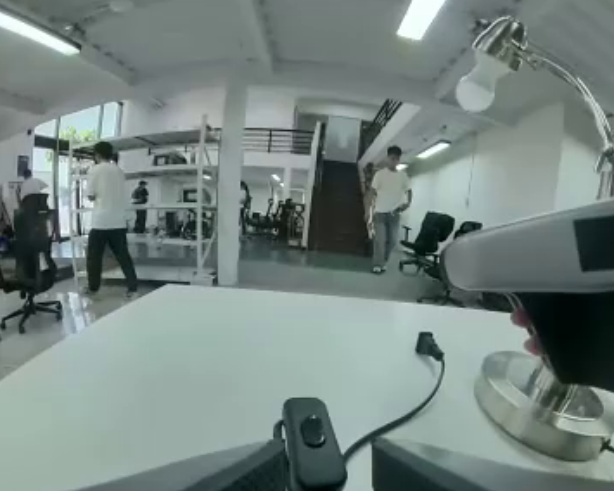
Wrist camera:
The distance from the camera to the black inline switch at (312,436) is 10.4cm.
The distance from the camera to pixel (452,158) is 465.7cm.
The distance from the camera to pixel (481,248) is 9.6cm.
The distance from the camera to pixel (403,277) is 396.7cm.
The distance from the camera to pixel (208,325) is 33.0cm.
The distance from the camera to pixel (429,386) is 20.7cm.
